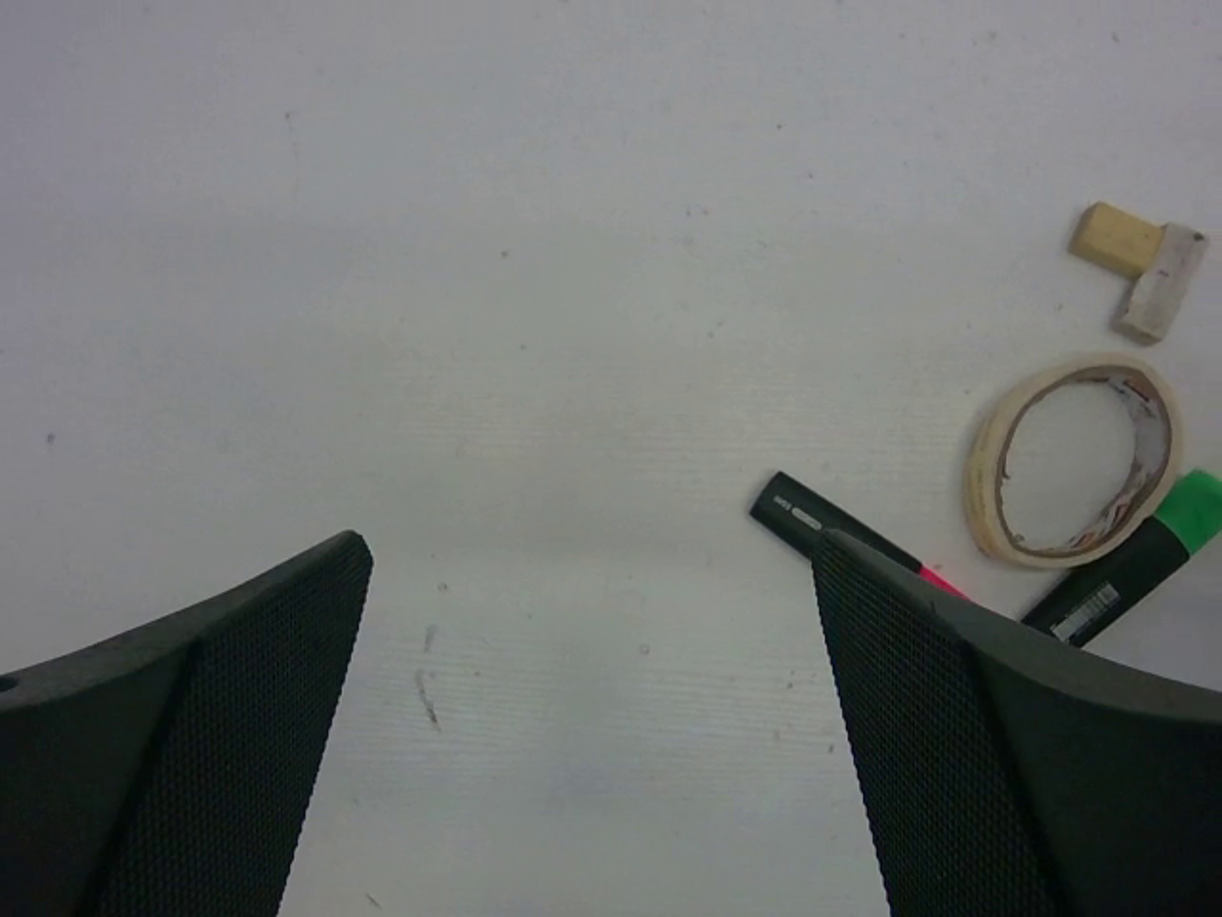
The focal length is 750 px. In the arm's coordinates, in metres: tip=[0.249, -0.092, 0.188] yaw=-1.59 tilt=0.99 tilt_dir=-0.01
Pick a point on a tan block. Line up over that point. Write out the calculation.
Tan block: pixel (1114, 235)
Going straight down, the gripper lands at: (606, 581)
Gap right in the image: about 0.229 m
Gap up in the image: about 0.153 m
Image right, in the arm's axes = (cos(yaw), sin(yaw)) = (cos(-1.59), sin(-1.59)) = (-0.019, -1.000)
Image up, in the arm's axes = (-sin(yaw), cos(yaw)) = (1.000, -0.019)
Move = gap right * image right + gap up * image up = 0.229 * (-0.019, -1.000) + 0.153 * (1.000, -0.019) = (0.149, -0.232) m
Target = tip + move = (0.249, -0.092) + (0.149, -0.232) = (0.398, -0.324) m
Length of the move = sqrt(0.149^2 + (-0.232)^2) = 0.276 m
Lined up before moving (within 0.02 m)? 0.276 >= 0.02, so no
